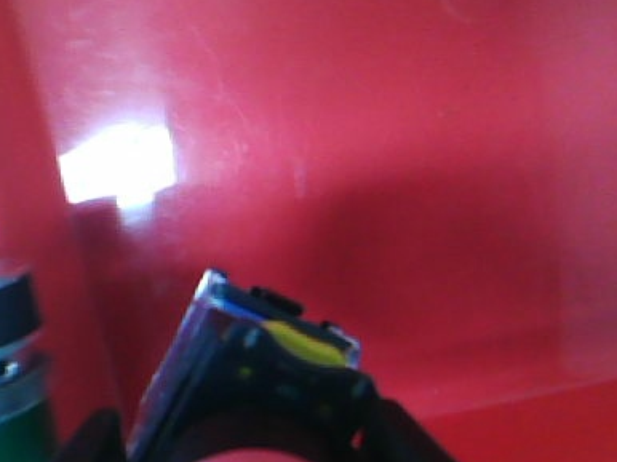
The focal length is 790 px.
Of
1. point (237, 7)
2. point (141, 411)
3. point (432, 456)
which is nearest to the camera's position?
point (432, 456)

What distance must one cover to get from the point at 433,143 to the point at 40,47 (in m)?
0.103

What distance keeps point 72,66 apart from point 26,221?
42 millimetres

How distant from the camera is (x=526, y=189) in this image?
21.3 cm

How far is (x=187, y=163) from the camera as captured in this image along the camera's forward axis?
7.99 inches

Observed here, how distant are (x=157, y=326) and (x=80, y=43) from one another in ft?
0.249

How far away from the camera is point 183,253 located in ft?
0.677

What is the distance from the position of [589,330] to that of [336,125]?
0.287ft

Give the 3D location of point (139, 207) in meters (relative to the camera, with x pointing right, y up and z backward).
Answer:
(-0.044, 0.006, -0.203)

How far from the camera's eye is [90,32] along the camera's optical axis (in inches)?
7.73

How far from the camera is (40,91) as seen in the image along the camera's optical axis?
0.197 m

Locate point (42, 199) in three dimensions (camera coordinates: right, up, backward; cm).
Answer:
(-6.6, 0.8, -19.2)

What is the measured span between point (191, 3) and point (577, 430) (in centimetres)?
14.6

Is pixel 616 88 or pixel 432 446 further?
pixel 616 88

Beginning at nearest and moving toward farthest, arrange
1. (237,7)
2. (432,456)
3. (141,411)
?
(432,456), (141,411), (237,7)

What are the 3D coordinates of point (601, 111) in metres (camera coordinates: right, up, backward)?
(0.075, 0.031, -0.213)

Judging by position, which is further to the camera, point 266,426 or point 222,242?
point 222,242

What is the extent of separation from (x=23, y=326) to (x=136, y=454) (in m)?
0.049

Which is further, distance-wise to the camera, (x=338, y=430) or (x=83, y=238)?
(x=83, y=238)

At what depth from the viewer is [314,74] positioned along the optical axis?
204mm

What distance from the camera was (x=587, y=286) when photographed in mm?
218

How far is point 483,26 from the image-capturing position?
0.206 meters

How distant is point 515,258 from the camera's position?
0.215 m
